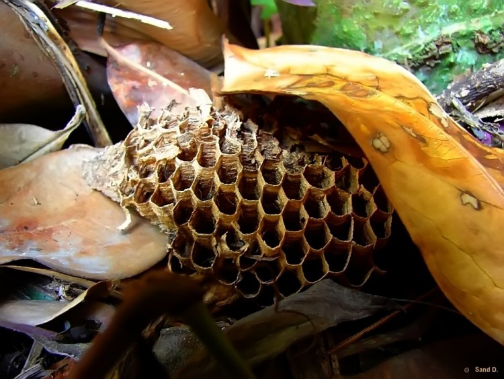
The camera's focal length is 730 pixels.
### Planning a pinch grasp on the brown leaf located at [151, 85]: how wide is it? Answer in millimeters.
Somewhere near 27 millimeters.

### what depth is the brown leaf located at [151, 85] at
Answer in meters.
The depth is 0.190 meters.

